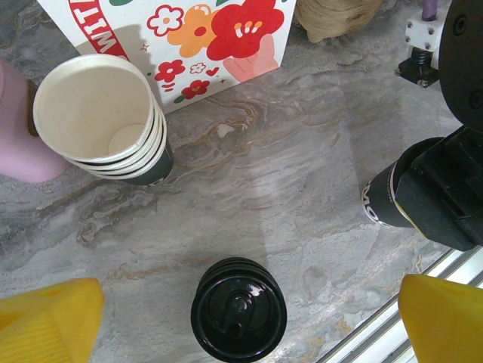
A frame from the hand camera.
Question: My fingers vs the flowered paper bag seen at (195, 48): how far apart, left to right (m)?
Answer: It comes to 0.056 metres to the left.

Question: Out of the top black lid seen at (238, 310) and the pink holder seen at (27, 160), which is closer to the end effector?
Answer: It's the top black lid.

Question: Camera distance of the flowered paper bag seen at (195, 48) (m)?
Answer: Somewhere near 0.305 metres.

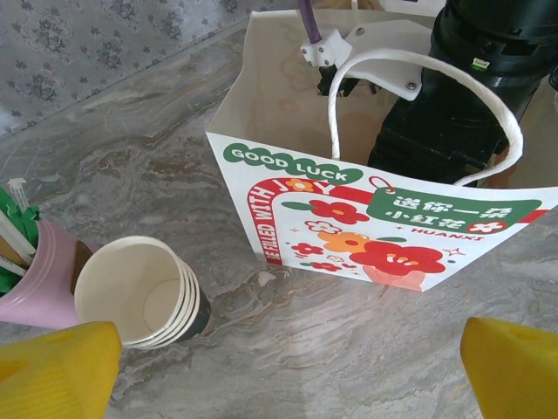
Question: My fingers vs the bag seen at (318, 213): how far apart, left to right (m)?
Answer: It comes to 0.024 metres to the right.

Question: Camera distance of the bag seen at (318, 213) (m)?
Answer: Somewhere near 0.264 metres.

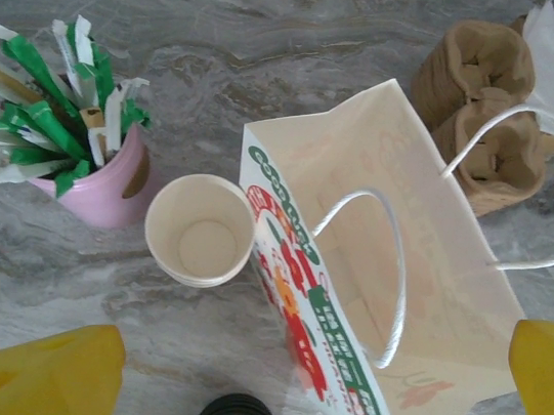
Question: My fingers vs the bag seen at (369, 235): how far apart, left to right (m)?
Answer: It comes to 0.058 metres to the right.

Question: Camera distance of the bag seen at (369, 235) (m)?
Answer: Somewhere near 0.421 metres.

